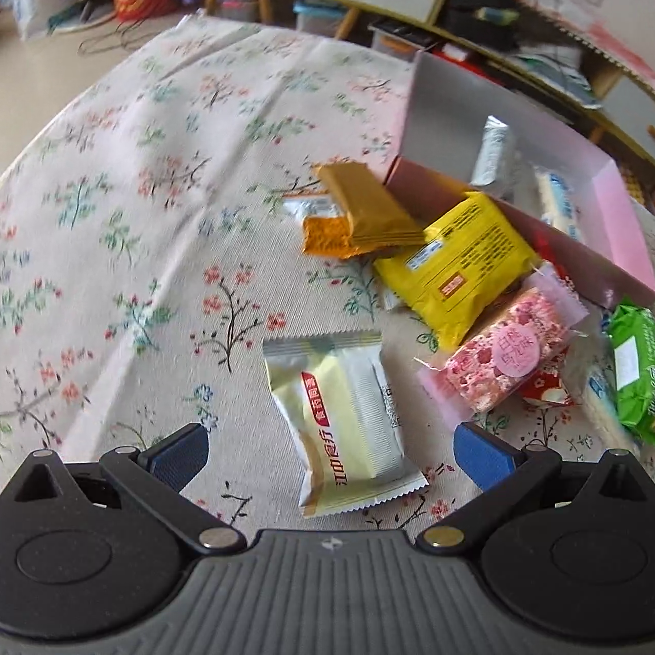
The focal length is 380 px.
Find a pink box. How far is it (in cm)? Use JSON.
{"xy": [626, 214], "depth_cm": 28.0}
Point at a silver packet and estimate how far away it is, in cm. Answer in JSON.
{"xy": [493, 150], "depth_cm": 25.7}
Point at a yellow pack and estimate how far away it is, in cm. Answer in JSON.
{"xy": [462, 260], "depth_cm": 19.0}
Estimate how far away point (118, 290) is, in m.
0.187
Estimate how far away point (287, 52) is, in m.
0.308
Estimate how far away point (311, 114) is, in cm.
27.0
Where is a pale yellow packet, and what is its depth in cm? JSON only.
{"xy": [348, 419], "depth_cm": 17.0}
